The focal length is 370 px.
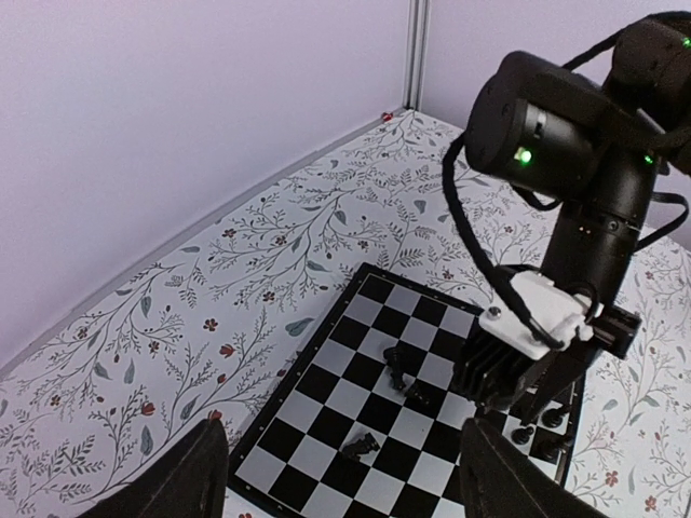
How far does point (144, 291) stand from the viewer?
41.6 centimetres

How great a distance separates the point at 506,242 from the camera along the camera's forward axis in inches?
18.67

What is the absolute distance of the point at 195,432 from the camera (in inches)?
3.19

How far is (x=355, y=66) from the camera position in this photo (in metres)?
0.615

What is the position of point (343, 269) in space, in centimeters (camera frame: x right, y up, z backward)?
(0.2, -1.9, -44.3)

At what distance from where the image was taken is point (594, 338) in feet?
0.569

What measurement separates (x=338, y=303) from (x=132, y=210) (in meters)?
0.291

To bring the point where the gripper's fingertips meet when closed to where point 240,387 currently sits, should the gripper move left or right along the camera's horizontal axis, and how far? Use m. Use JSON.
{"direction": "left", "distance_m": 0.101}

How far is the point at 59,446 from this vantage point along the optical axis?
27.1 cm

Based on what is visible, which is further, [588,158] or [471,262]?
[471,262]

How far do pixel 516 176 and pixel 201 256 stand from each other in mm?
399

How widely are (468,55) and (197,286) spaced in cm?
66.2

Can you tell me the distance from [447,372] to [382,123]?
52.7 cm

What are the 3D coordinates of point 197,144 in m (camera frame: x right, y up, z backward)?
(-0.195, 0.148, -0.455)

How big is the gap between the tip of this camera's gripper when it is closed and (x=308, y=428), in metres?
0.227

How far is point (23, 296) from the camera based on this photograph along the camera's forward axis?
1.100ft

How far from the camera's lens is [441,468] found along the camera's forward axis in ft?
0.877

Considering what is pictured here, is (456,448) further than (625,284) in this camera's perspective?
No

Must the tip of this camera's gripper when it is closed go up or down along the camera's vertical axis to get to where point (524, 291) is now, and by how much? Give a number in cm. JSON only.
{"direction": "up", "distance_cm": 3.2}

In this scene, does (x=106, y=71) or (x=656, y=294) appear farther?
(x=656, y=294)

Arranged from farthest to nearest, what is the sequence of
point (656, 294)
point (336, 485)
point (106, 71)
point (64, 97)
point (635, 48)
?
point (656, 294) → point (106, 71) → point (64, 97) → point (336, 485) → point (635, 48)

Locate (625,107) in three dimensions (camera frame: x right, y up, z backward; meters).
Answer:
(0.160, 0.083, -0.154)

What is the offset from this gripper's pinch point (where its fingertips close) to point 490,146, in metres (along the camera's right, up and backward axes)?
(0.074, 0.106, -0.076)

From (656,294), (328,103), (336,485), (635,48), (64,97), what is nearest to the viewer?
(635,48)

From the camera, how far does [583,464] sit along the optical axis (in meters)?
0.267

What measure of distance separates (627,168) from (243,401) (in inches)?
14.16

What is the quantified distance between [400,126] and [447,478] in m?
0.615
